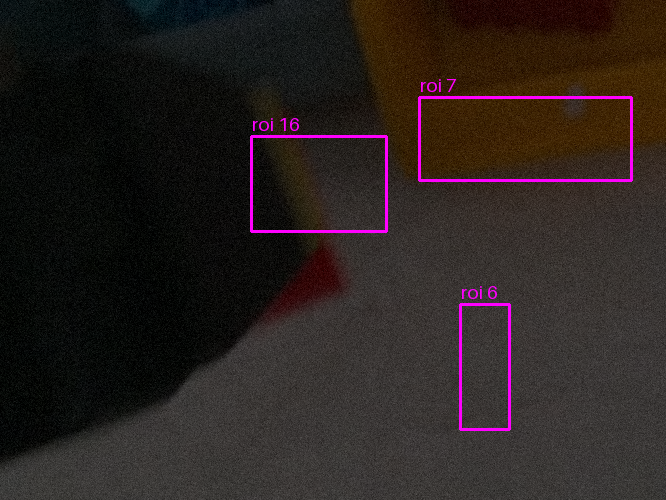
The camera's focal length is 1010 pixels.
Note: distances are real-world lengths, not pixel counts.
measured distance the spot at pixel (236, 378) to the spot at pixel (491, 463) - 10.4 centimeters
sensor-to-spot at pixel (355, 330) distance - 37.8 centimeters
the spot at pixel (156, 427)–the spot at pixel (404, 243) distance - 11.9 centimeters
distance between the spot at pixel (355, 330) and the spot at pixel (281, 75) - 9.9 centimeters
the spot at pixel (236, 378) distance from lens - 38.8 centimeters
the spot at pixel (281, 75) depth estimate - 37.3 centimeters
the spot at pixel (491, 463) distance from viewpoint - 34.4 centimeters
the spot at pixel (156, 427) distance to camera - 39.2 centimeters
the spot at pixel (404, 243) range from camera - 38.3 centimeters
